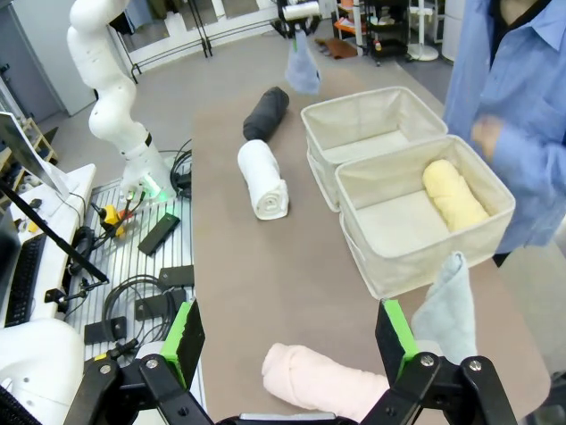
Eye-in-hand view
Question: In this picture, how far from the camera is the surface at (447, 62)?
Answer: 279.0 centimetres

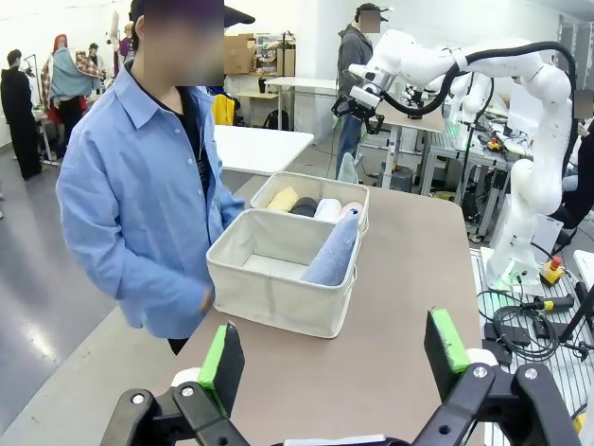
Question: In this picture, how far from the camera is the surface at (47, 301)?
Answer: 181.3 centimetres

